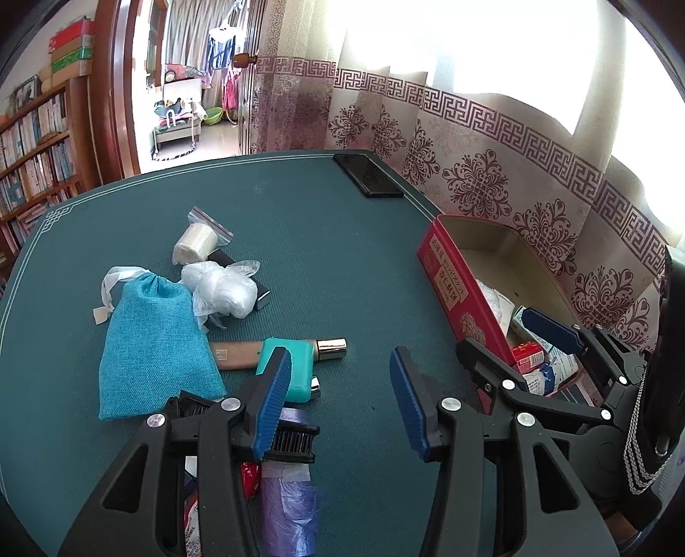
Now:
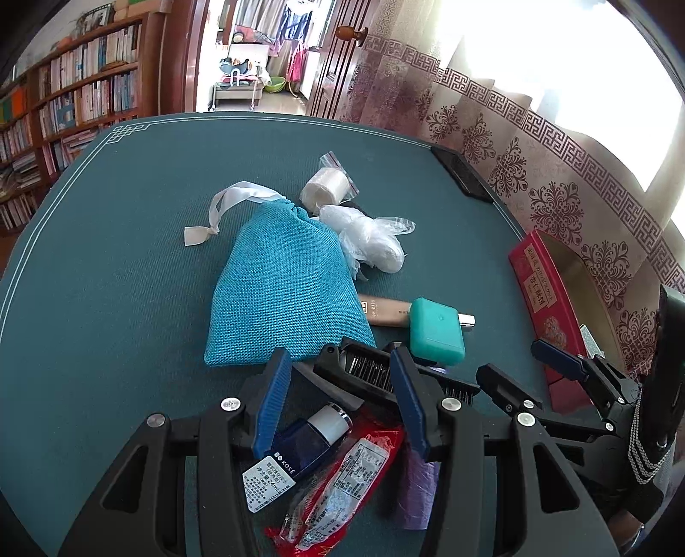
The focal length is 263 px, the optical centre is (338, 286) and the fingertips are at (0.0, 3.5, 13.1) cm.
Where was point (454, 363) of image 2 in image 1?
[302, 400]
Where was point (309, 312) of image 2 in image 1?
[158, 373]
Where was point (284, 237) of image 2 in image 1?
[134, 314]
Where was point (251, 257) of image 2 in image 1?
[115, 336]
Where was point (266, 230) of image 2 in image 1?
[122, 311]
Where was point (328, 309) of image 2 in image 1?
[174, 367]
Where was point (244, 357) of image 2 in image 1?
[121, 412]
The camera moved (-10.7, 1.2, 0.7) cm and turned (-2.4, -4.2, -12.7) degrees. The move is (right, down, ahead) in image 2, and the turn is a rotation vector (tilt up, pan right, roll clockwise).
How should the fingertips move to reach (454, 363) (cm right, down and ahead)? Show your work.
Same point in image 1: (302, 400)
Lens distortion: too large to triangulate
Estimated depth ≈ 16.3 cm
Right of the camera ≈ 8.0 cm
Down from the camera ≈ 5.3 cm
Offset = (right, down, depth) − fingertips = (8.0, 5.3, 16.3) − (0.0, 3.5, 13.1) = (8.0, 1.8, 3.2) cm
Between the fingers? no
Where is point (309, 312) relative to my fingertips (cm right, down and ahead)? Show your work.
Same point in image 1: (158, 373)
Lens distortion: too large to triangulate
Estimated depth ≈ 14.3 cm
Right of the camera = (x − centre x) × depth / focal length = (309 − 338) × 14.3 / 263 = -1.6 cm
Down from the camera = (y − centre y) × depth / focal length = (312 − 286) × 14.3 / 263 = 1.4 cm
Offset = (right, down, depth) − fingertips = (-1.6, 1.4, 14.3) − (0.0, 3.5, 13.1) = (-1.6, -2.1, 1.2) cm
Between the fingers? no
